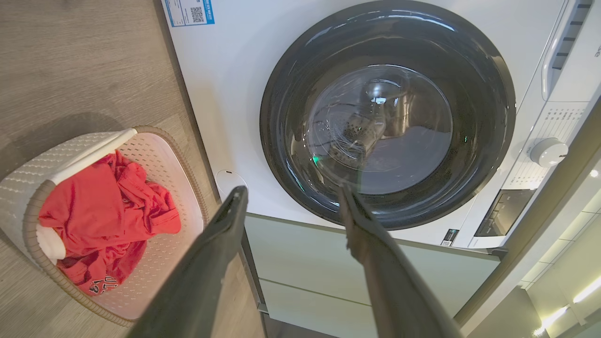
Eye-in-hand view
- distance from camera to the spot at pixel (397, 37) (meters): 0.36
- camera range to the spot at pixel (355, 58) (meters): 0.41
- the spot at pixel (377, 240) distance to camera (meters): 0.07
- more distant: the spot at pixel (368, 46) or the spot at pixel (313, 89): spot at pixel (313, 89)
